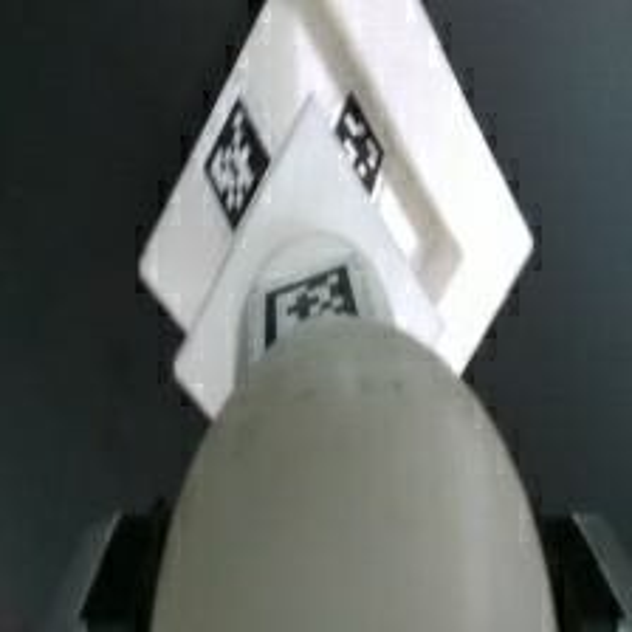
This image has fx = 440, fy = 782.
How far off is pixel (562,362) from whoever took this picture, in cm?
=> Looks like 21.8 cm.
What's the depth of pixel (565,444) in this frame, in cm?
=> I'd say 22.8 cm.
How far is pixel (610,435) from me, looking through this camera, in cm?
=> The camera is 23.2 cm from pixel (610,435).
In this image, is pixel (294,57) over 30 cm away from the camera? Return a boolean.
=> false
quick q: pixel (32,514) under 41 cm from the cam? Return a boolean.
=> true
